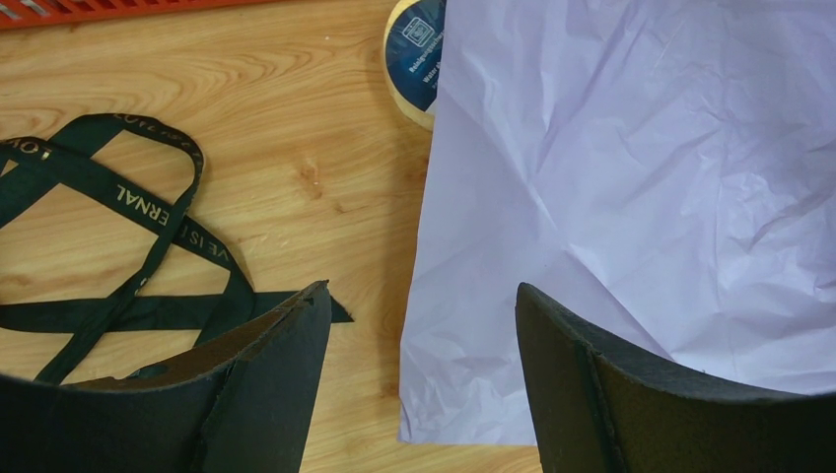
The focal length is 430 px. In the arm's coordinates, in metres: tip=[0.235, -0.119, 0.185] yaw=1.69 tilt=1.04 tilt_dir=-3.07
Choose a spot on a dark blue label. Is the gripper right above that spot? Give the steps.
Dark blue label: pixel (412, 54)
Spot straight below the gripper: (399, 298)
Offset right in the image: about 0.002 m
Offset up in the image: about 0.172 m
Image right, in the arm's axes = (cos(yaw), sin(yaw)) = (cos(1.69), sin(1.69)) = (-0.119, 0.993)
Image up, in the arm's axes = (-sin(yaw), cos(yaw)) = (-0.993, -0.119)
Move = offset right * image right + offset up * image up = 0.002 * (-0.119, 0.993) + 0.172 * (-0.993, -0.119) = (-0.171, -0.018) m
Target = tip + move = (0.235, -0.119) + (-0.171, -0.018) = (0.064, -0.137) m
Distance to move = sqrt((-0.171)^2 + (-0.018)^2) = 0.172 m
Lined up (within 0.02 m)? 0.172 >= 0.02, so no
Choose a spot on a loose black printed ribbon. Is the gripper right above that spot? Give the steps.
Loose black printed ribbon: pixel (118, 192)
Spot straight below the gripper: (399, 298)
Offset right in the image: about -0.206 m
Offset up in the image: about 0.072 m
Image right, in the arm's axes = (cos(yaw), sin(yaw)) = (cos(1.69), sin(1.69)) = (-0.119, 0.993)
Image up, in the arm's axes = (-sin(yaw), cos(yaw)) = (-0.993, -0.119)
Move = offset right * image right + offset up * image up = -0.206 * (-0.119, 0.993) + 0.072 * (-0.993, -0.119) = (-0.047, -0.213) m
Target = tip + move = (0.235, -0.119) + (-0.047, -0.213) = (0.188, -0.332) m
Distance to move = sqrt((-0.047)^2 + (-0.213)^2) = 0.218 m
Lined up (within 0.02 m)? 0.218 >= 0.02, so no
